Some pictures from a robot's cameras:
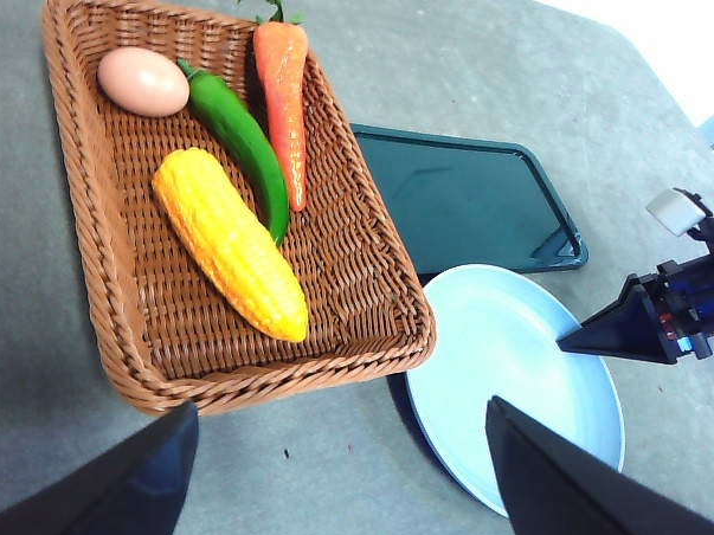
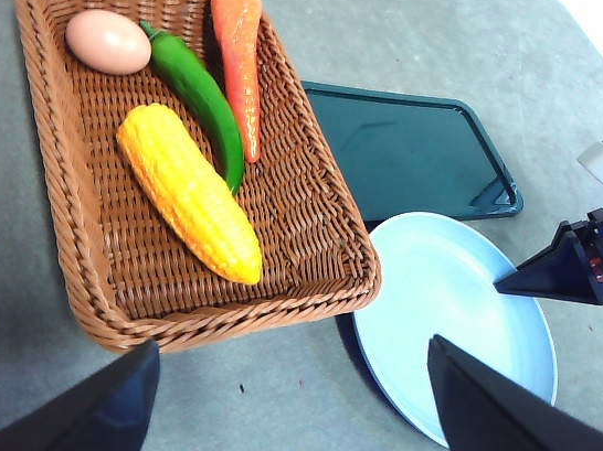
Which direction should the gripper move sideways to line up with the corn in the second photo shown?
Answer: Left.
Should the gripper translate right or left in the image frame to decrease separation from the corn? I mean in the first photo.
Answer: Left.
